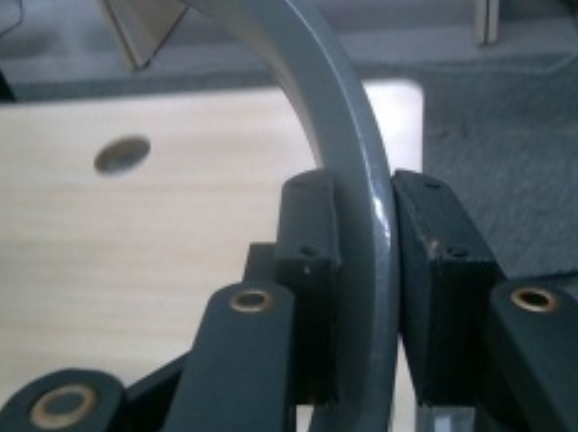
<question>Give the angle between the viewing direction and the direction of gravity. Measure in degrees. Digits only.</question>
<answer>45</answer>
